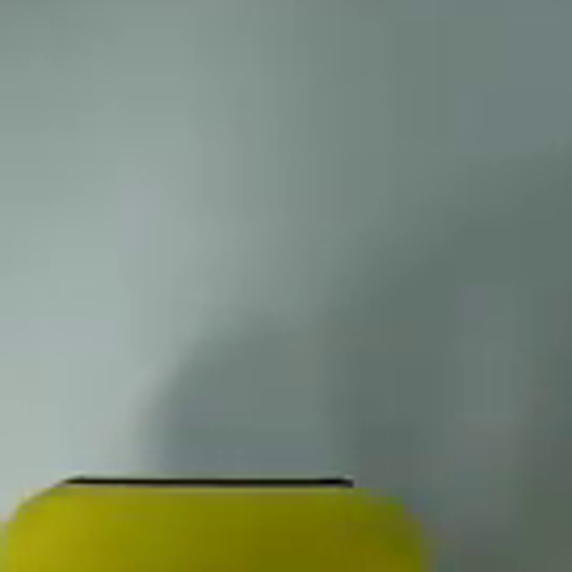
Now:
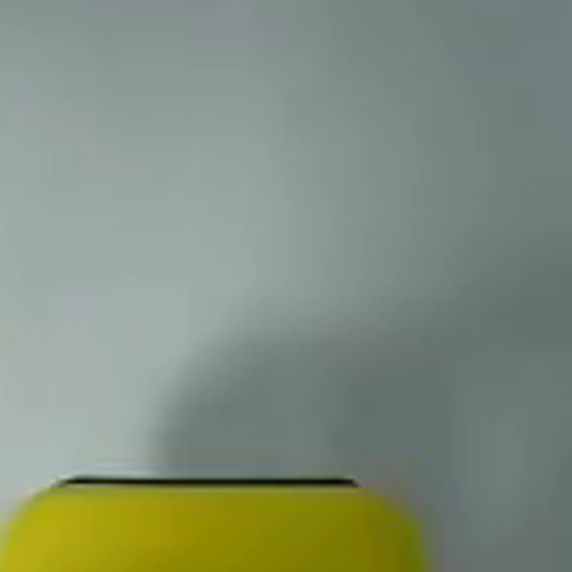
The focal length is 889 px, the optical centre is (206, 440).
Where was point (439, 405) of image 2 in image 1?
[443, 312]
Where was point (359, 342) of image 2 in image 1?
[361, 266]
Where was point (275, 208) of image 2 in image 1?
[263, 157]
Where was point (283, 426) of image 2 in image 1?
[305, 353]
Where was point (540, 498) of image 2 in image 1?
[550, 382]
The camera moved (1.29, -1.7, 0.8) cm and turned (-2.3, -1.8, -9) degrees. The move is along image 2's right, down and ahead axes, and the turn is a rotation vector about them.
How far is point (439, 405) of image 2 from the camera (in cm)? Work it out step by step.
Same point in image 1: (443, 312)
Lens distortion: too large to triangulate
Depth ≈ 15.3 cm
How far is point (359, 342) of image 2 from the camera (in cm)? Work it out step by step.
Same point in image 1: (361, 266)
Lens distortion: small
Corrected for the turn = (361, 266) rotated by (2.3, 1.8, 9) degrees = (420, 257)
Disparity in y = 257 − 342 = -85 px
Pixels from centre = 257 − 440 = -183 px
Depth = (focal length × move down − pixels from centre × move ahead) / disparity = (889 × (-1.7) − (-183) × 0.8) / (-85) = (-1511.3 − (-146.4)) / (-85) = -1364.9 / (-85) = 16.1 cm
